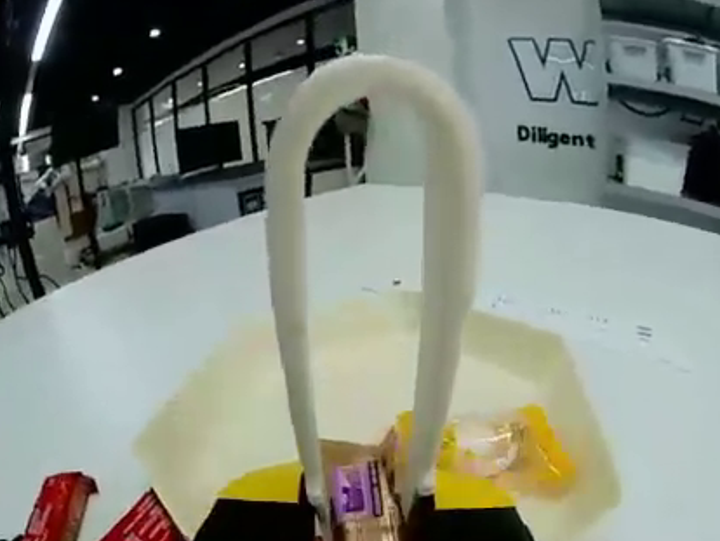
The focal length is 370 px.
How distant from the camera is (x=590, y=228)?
53.2 centimetres

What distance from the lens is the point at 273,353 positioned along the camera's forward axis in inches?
9.21

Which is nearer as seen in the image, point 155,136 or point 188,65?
point 188,65

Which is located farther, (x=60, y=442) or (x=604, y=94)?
(x=604, y=94)

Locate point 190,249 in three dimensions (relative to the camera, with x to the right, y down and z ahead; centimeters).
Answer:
(-28.3, -3.9, 56.9)

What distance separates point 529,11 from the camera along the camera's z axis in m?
1.800

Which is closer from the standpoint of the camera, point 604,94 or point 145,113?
point 604,94

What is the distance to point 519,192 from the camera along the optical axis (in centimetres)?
230.9

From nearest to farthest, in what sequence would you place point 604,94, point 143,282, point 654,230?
1. point 143,282
2. point 654,230
3. point 604,94

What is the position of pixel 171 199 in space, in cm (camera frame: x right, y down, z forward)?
(-136.0, -54.1, 238.3)

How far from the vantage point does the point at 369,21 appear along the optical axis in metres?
2.185

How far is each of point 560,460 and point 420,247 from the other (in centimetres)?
36.2

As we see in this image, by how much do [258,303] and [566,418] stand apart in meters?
0.283

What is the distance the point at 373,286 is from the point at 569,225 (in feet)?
1.356

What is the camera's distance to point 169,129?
4.538 meters

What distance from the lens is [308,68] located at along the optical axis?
3265mm

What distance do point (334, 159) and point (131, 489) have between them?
8.412 ft

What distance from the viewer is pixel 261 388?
20.9 centimetres

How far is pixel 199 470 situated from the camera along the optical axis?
145 mm

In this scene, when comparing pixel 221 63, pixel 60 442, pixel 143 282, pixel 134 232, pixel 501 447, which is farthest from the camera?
pixel 221 63

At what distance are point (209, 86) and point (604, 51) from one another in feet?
14.248

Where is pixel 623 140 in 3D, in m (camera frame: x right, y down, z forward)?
(1.472, -0.774, 1.588)

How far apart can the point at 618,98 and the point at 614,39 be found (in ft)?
1.888
